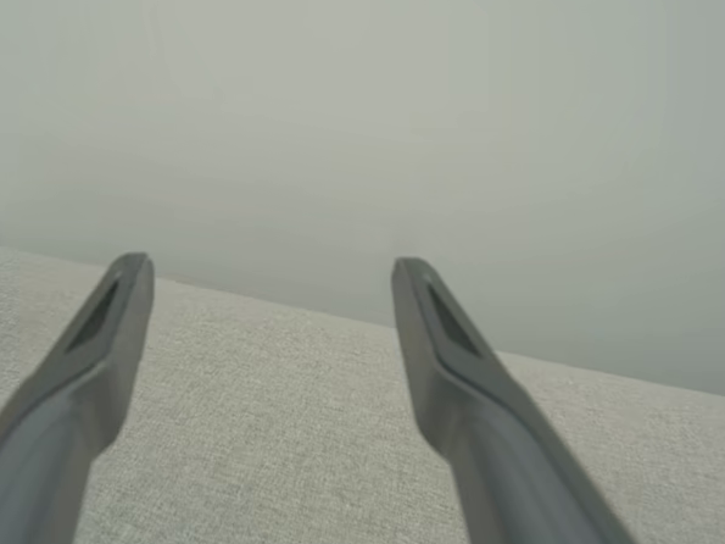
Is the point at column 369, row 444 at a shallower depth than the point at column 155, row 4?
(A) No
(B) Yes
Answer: (B)
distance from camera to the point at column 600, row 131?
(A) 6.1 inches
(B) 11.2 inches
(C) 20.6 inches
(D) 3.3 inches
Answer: (C)
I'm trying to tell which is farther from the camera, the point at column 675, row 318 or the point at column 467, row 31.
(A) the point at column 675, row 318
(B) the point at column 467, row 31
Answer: (A)
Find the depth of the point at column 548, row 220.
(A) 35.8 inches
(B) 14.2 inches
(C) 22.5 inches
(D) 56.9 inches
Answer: (C)
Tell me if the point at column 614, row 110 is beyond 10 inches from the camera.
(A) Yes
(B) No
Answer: (A)
